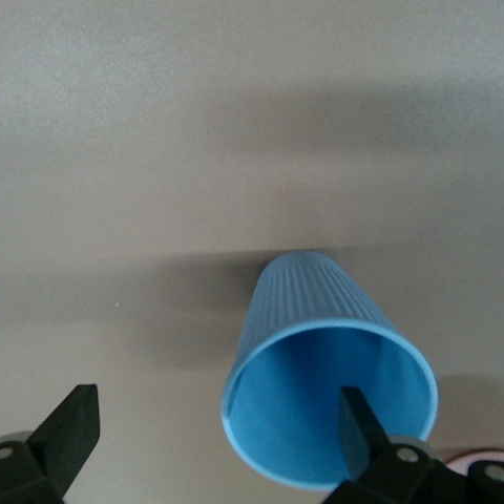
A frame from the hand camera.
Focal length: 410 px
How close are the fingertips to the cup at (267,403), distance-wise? 3.7 cm
